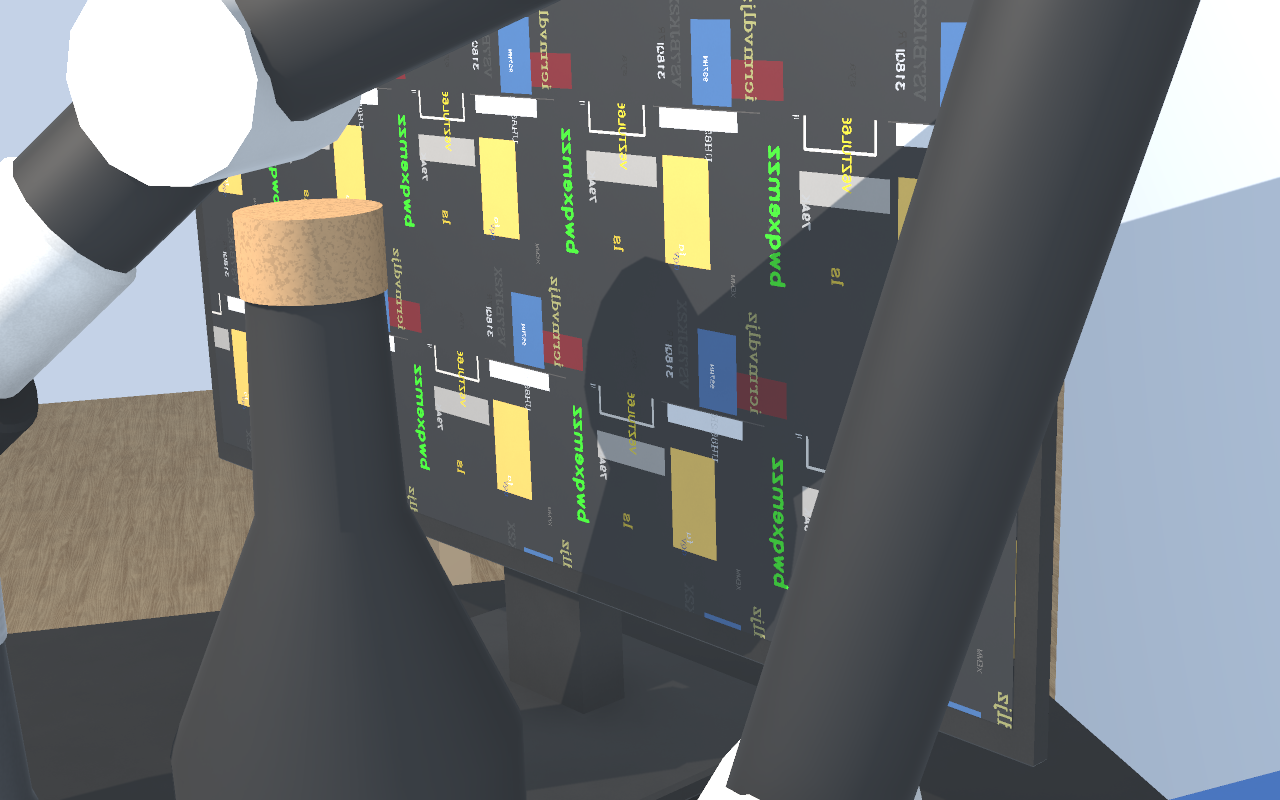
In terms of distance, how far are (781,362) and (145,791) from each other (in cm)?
34.5

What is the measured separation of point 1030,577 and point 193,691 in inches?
12.27

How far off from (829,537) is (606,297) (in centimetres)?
28.7

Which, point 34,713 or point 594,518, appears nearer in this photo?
point 594,518

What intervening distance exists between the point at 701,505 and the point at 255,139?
250mm

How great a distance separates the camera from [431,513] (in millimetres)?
856

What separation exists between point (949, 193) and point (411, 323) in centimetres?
45.1

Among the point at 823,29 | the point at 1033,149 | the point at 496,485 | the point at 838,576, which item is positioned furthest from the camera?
the point at 496,485

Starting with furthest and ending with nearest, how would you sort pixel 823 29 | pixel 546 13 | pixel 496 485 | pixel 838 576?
pixel 496 485 → pixel 546 13 → pixel 823 29 → pixel 838 576

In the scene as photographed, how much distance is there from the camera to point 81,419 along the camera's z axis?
4.382m

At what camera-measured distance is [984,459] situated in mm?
437

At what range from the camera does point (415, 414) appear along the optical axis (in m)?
0.850

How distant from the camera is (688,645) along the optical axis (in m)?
0.913

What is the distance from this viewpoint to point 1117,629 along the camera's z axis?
3.418 ft

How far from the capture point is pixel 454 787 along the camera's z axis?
36.0 cm

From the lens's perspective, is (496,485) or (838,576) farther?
(496,485)

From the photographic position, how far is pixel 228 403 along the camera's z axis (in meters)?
0.990

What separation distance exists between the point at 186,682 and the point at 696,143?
16.03 inches

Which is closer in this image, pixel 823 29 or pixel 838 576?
pixel 838 576

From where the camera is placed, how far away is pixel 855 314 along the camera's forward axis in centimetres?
62.6

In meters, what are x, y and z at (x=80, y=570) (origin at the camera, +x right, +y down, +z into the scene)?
(-1.042, 0.318, 3.292)

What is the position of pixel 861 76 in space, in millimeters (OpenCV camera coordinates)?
(76, -110, 603)

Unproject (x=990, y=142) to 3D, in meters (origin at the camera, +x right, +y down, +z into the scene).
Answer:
(0.082, -0.061, 0.415)
